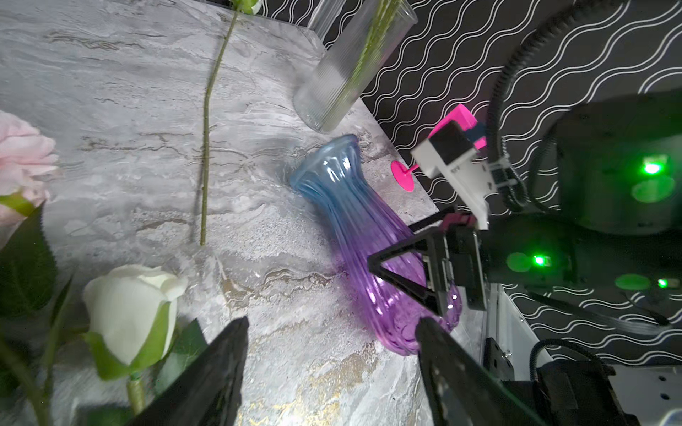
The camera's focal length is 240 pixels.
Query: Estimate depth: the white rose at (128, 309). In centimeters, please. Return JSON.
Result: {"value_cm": 14.0}
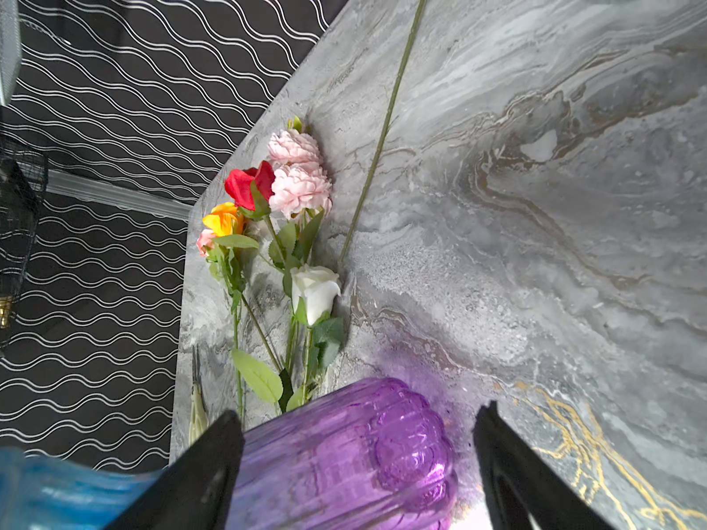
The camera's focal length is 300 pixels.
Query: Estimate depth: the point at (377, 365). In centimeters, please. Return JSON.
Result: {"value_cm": 26.9}
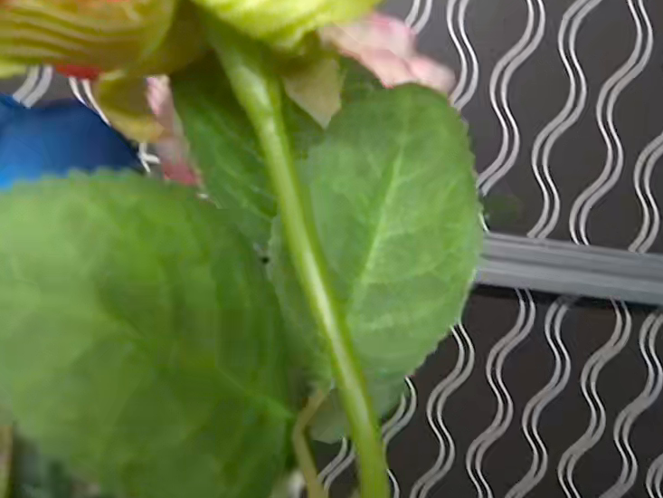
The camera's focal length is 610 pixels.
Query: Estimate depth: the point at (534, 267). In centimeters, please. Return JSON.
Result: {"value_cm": 43.0}
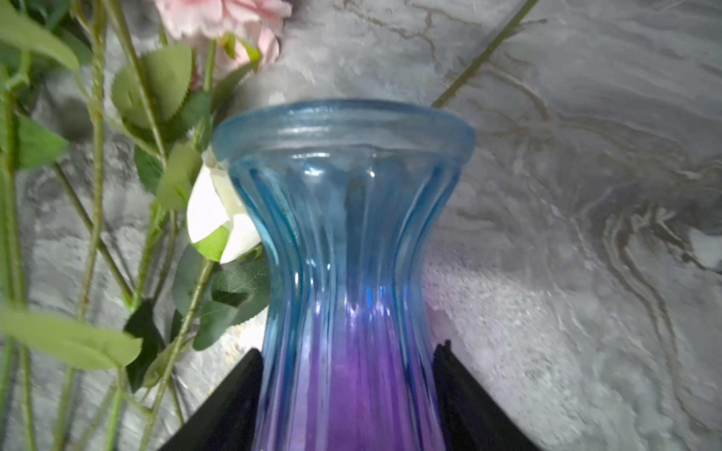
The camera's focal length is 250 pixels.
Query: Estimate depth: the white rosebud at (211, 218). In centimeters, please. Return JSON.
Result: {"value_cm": 12.6}
